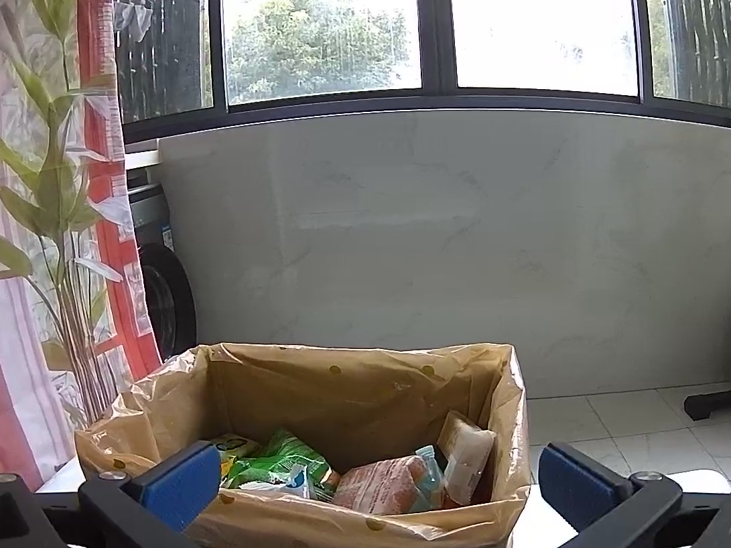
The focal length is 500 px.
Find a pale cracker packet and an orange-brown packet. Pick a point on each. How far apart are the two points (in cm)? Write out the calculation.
Pale cracker packet: pixel (467, 451), depth ≈ 33.0 cm
Orange-brown packet: pixel (380, 481), depth ≈ 33.2 cm
Gap across the image ≈ 6.2 cm
Depth gap = 33.2 − 33.0 = 0.2 cm
Total distance = √(gap across the image² + depth gap²) = √(6.2² + 0.2²) = 6.2 cm
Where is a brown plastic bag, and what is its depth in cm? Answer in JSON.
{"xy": [353, 535], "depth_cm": 24.0}
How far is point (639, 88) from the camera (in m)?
1.405
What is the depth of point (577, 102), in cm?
143.4
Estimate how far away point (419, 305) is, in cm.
160.0
